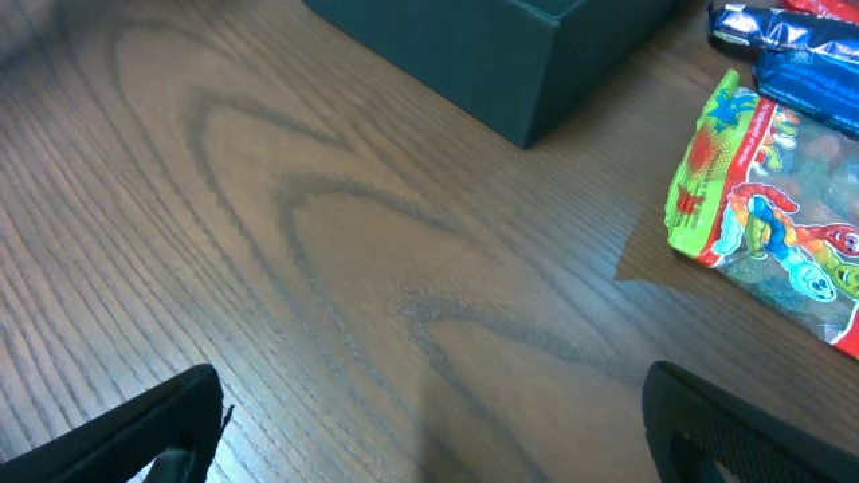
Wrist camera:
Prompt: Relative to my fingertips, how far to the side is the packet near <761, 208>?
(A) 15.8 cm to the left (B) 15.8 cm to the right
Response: (B)

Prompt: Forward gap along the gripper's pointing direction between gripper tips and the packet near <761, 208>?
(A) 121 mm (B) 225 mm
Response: (A)

